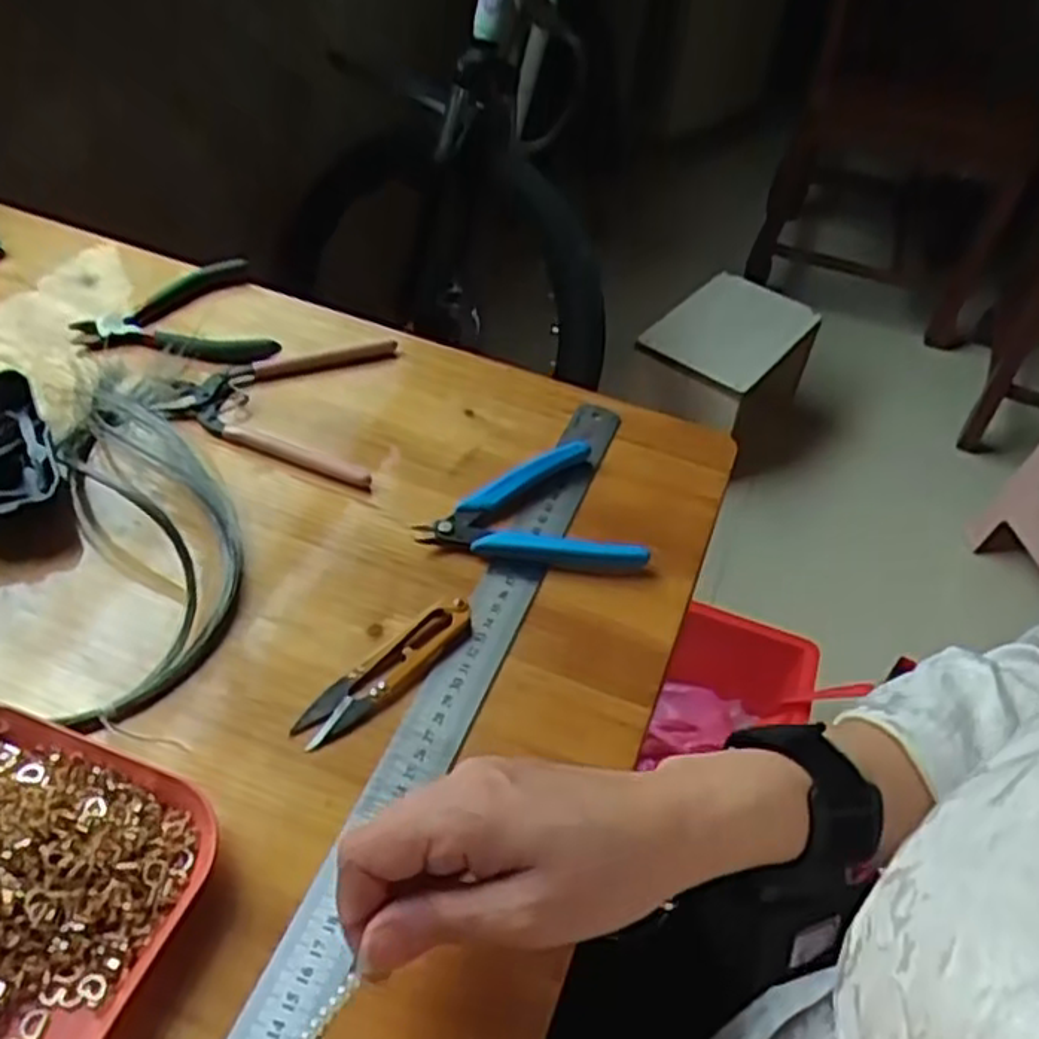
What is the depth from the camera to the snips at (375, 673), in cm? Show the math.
Edge pixels: (291, 736), (467, 602)
True span across the view ≈ 10.4 cm
Apparent span = √((467 - 291)² + (736 - 602)²) = 221 px
Focal length ≈ 940 px
Depth = focal length × true span / apparent span = 940 × 10.4 / 221 = 44.2 cm
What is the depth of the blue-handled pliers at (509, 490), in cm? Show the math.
Edge pixels: (430, 544), (633, 544)
True span across the view ≈ 11.0 cm
Apparent span = 633 - 430 = 203 px
Depth = focal length × true span / apparent span = 940 × 11.0 / 203 = 50.9 cm
